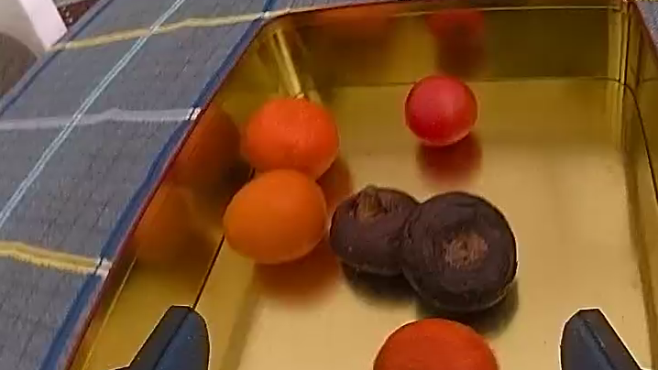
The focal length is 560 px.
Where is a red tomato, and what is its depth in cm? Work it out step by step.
Location: (437, 103)
Endpoints: (404, 110), (477, 110)
Apparent size = 477 - 404 = 73 px
Physical size ≈ 3.0 cm
Distance = focal length * physical size / apparent size = 560 * 3.0 / 73 = 23.0 cm
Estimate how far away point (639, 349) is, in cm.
16.2
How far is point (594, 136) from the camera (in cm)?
23.5
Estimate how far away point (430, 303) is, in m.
0.19
